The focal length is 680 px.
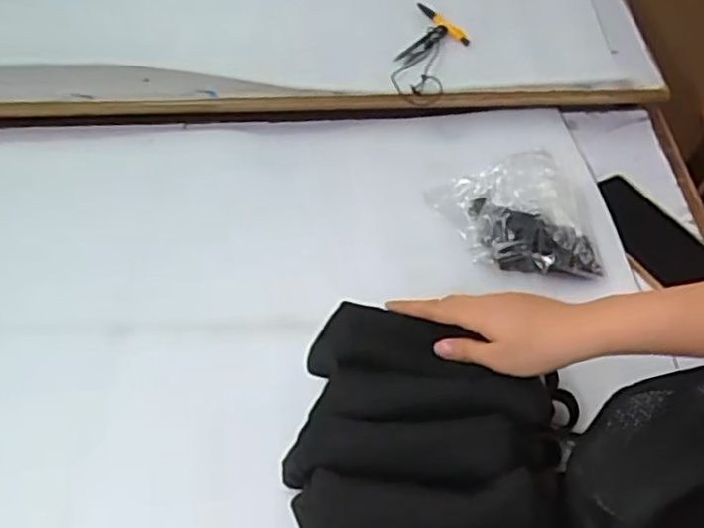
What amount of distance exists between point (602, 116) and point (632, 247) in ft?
0.752

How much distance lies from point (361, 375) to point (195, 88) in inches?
19.18

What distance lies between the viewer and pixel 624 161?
0.795 meters

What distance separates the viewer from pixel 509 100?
2.736ft

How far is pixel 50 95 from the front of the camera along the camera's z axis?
838 millimetres

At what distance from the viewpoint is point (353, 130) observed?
855 mm

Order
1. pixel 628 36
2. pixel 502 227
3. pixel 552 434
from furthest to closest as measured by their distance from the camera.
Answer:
pixel 628 36 > pixel 502 227 > pixel 552 434

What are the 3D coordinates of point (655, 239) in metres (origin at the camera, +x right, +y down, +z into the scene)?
(0.316, -0.025, 0.705)

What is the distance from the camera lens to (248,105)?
2.767ft

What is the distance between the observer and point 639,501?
1.502 feet

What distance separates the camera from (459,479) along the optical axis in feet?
1.530

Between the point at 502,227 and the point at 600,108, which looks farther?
the point at 600,108

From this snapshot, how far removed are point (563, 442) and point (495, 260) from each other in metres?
0.194

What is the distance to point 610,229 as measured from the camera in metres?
0.696

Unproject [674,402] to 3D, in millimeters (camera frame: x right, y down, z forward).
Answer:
(250, 107, 525)

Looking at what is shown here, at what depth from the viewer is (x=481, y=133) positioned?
0.845 metres

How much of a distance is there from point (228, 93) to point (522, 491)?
58.9cm

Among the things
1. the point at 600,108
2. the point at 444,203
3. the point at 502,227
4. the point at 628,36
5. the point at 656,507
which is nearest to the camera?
the point at 656,507

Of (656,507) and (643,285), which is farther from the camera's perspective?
(643,285)

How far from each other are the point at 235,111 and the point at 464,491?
0.569 m

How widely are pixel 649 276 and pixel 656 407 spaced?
196mm

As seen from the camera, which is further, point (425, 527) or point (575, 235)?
point (575, 235)

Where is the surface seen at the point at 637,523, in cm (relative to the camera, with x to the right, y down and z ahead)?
(19.2, 17.4, 45.4)
